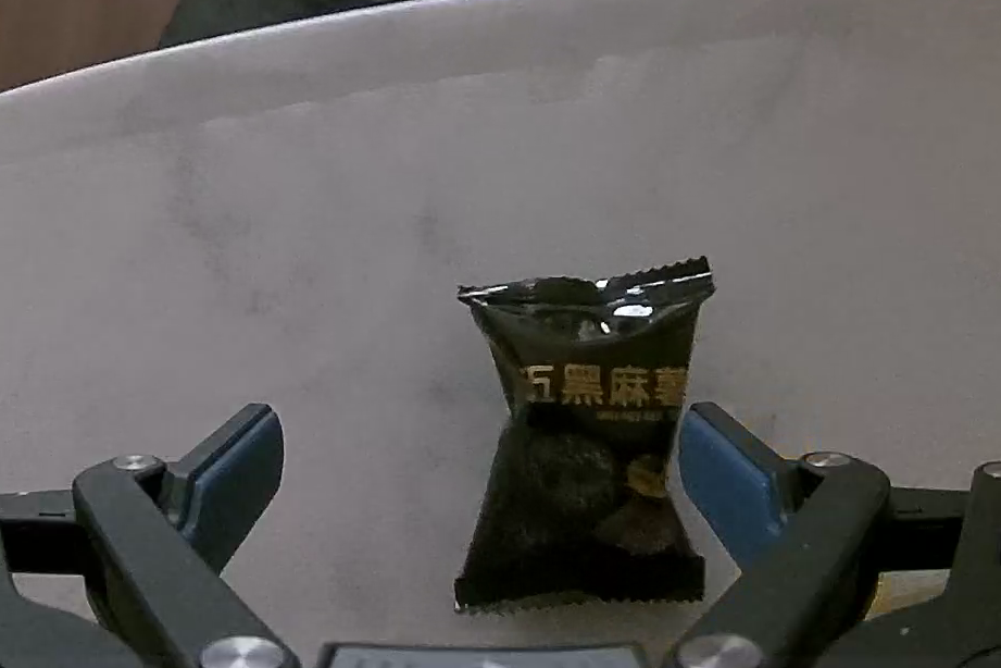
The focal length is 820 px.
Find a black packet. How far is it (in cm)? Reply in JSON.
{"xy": [578, 517], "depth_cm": 16.1}
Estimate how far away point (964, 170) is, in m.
0.213
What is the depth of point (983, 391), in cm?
19.0
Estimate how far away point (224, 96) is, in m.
0.230
